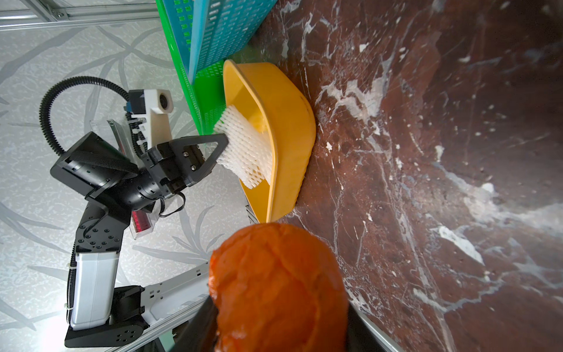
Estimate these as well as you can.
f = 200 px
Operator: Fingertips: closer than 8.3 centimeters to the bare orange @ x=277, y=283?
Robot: Yes.
